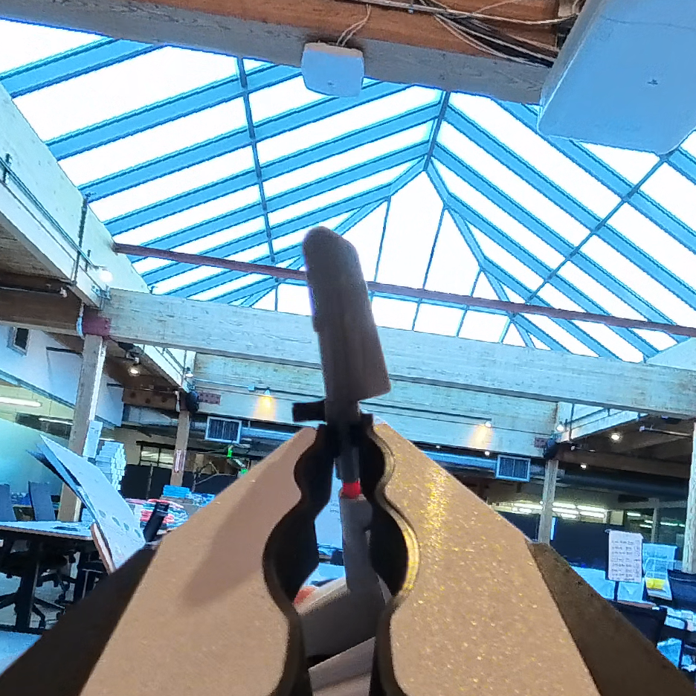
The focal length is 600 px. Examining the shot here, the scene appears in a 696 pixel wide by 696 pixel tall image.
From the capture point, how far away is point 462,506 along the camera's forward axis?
101 millimetres

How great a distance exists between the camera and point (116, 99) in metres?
5.65

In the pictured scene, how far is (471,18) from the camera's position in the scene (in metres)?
2.62

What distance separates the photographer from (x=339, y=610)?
0.18 metres

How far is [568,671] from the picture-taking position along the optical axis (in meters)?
0.07

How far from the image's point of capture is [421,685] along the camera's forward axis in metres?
0.07

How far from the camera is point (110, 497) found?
1.53 meters
